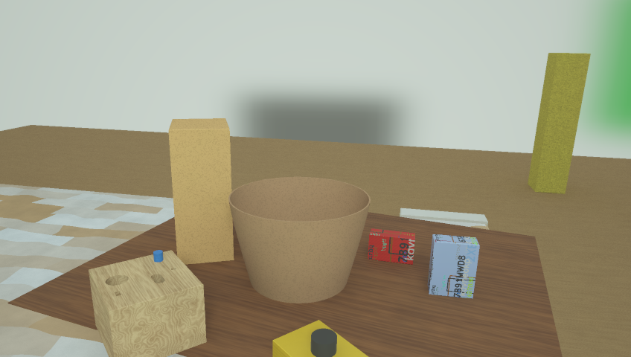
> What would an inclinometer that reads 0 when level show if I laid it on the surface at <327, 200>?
79°
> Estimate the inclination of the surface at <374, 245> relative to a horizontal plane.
90°
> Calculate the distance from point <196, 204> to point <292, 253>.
168 millimetres
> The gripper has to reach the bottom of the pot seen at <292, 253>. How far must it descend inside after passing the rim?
105 millimetres
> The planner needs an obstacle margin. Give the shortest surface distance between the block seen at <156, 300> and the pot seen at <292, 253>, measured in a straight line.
70 millimetres
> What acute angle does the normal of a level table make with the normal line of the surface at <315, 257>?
78°
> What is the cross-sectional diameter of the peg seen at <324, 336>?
23 millimetres
